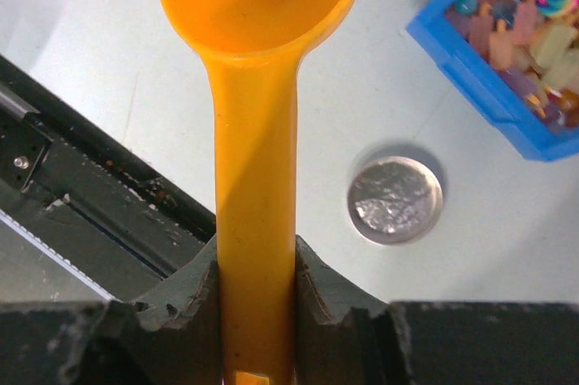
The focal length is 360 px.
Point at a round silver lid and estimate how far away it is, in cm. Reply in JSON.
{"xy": [394, 195], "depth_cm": 34.3}
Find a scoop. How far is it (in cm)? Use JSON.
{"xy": [250, 36], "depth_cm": 8.8}
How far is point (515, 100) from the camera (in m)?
0.267
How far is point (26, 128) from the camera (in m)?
0.387
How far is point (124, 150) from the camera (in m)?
0.397
